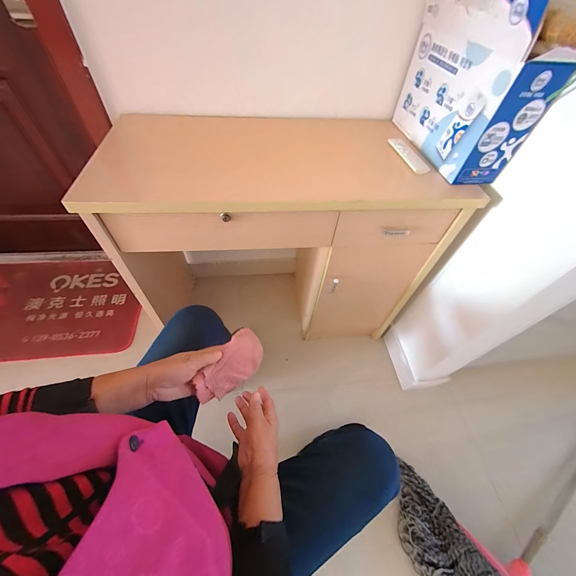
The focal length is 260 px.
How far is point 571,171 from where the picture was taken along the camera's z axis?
0.67m

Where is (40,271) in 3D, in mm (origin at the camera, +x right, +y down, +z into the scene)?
(-1116, -75, 1190)

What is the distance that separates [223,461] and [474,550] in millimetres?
755

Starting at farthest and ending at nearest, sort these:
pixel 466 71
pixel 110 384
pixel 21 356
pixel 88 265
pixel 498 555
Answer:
pixel 88 265 → pixel 21 356 → pixel 498 555 → pixel 466 71 → pixel 110 384

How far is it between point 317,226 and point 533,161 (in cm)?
64.6

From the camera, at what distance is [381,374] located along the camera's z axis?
39.96 inches

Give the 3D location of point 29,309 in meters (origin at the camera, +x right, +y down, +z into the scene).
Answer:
(-1.047, 0.087, 1.069)

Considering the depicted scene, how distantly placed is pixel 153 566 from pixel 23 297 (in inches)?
54.91

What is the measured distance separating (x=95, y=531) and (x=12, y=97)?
1.12 meters

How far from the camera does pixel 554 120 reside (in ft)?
2.16

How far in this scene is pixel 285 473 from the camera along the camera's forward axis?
0.47 meters

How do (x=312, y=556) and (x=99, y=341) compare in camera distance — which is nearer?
(x=312, y=556)

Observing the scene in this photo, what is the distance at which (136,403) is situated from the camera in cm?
40.9

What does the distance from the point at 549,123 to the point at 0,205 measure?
1793 millimetres

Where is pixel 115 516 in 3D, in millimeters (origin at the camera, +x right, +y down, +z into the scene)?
(-118, 157, 181)

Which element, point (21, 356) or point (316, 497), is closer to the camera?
point (316, 497)

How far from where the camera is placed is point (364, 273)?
761mm

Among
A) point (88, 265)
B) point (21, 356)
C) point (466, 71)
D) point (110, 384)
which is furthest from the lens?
point (88, 265)

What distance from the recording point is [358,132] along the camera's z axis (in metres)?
0.71

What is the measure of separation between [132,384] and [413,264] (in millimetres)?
709

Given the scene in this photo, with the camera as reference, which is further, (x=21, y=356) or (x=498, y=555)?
(x=21, y=356)

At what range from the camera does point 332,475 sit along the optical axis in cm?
44.5

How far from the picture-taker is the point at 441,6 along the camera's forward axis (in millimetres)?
544
